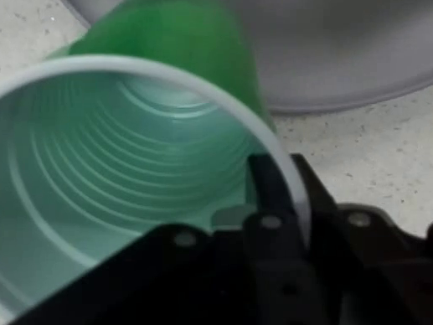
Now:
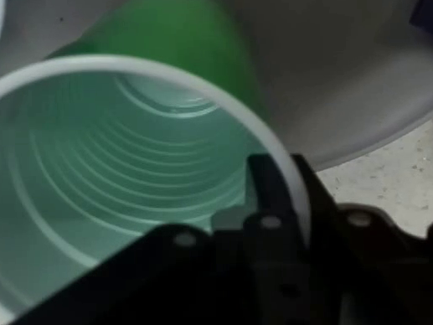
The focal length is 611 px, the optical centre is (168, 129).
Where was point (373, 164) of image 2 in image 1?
[399, 116]
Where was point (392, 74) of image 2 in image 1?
out of view
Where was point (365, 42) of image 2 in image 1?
out of view
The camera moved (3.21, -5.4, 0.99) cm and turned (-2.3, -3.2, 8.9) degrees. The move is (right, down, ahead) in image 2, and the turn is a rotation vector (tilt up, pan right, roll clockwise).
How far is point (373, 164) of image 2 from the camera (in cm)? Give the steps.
In image 1: (399, 116)
Lens distortion: small
Corrected for the turn = (399, 116) rotated by (2.3, 3.2, -8.9) degrees = (433, 52)
Parallax in y = 52 - 164 = -112 px
Pixels from centre = 52 - 129 = -77 px
Depth = (focal length * move down - pixels from centre * move ahead) / parallax = (611 * (-5.4) - (-77) * 0.99) / (-112) = (-3299.4 - (-76.23)) / (-112) = -3223.17 / (-112) = 28.8 cm
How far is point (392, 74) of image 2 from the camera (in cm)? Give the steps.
In image 1: out of view, so can't triangulate
Estimated depth ~ 25.4 cm
